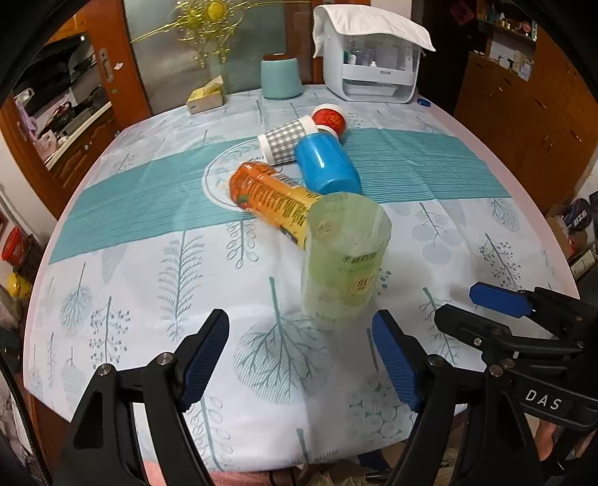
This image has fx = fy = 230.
I'd like to know the distance between the tablecloth at 131,262 and the green milk-tea cup at 342,262. Answer in a sentence. -> The tablecloth at 131,262 and the green milk-tea cup at 342,262 are 11.2 inches apart.
Is the tablecloth at 131,262 less than 20 inches away from where the picture was taken? Answer yes or no. -> yes
Could you estimate how far the green milk-tea cup at 342,262 is from the camera? Answer in a sentence. -> Relative to the camera, the green milk-tea cup at 342,262 sits at a depth of 5.3 inches.
Find the distance between the spot at pixel 442,213 and the camera. Answer in a sentence. -> The spot at pixel 442,213 has a depth from the camera of 11.3 inches.
how far away is the spot at pixel 371,190 from the camera in this shot
Answer in a sentence. -> The range from the camera to the spot at pixel 371,190 is 12.3 inches.
Camera distance of the spot at pixel 185,179? Answer in a sentence. -> The spot at pixel 185,179 has a depth from the camera of 13.5 inches.
